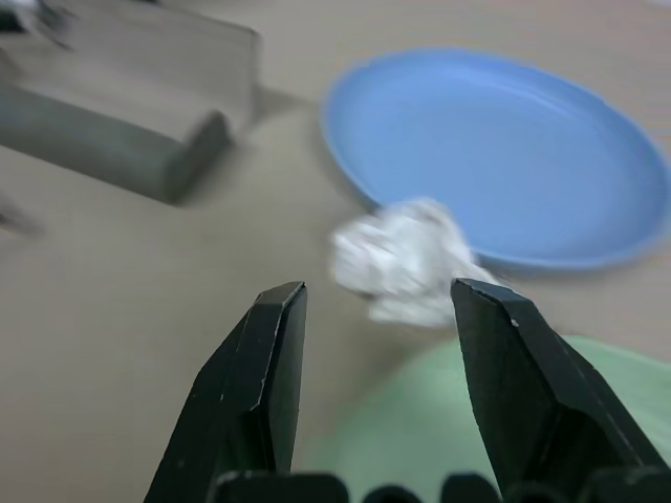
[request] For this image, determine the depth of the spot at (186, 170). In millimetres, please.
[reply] 199 millimetres
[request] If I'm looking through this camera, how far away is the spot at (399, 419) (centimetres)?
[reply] 14.6 centimetres
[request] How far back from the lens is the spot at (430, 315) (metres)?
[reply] 0.162 metres
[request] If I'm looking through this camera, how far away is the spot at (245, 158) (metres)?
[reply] 0.231 metres
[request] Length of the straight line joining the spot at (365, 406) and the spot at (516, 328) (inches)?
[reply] 3.5 inches
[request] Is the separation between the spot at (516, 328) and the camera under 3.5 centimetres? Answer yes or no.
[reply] no
